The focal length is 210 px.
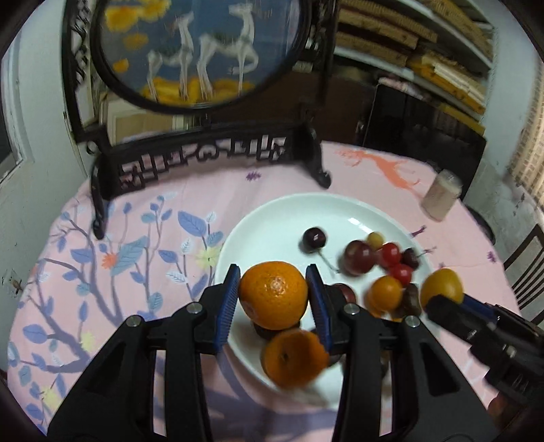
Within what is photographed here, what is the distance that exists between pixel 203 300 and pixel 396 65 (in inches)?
49.13

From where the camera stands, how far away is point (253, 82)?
10.20 inches

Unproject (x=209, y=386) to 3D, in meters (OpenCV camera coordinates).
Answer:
(-0.053, 0.145, 0.127)

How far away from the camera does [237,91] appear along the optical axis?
25.9 centimetres

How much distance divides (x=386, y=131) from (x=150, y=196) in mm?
1060

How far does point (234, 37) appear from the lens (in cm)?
19.9

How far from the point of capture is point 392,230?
0.838 ft

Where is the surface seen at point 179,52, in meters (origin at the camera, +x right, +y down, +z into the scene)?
(-0.116, -0.204, 0.183)

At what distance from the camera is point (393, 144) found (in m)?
0.935

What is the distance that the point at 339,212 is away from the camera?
277 mm

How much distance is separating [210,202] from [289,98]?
2.750ft

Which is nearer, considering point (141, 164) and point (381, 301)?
point (381, 301)

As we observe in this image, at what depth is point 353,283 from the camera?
21.6 centimetres

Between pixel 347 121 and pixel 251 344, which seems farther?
pixel 347 121

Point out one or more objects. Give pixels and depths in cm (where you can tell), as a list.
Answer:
- orange mandarin (273, 295): 9.8 cm
- dark chair (527, 258)
- white oval dish (272, 214): 25.0 cm

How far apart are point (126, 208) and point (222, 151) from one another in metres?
0.178

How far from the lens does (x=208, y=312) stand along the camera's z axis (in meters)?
0.078

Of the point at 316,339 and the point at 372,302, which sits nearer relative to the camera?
the point at 316,339
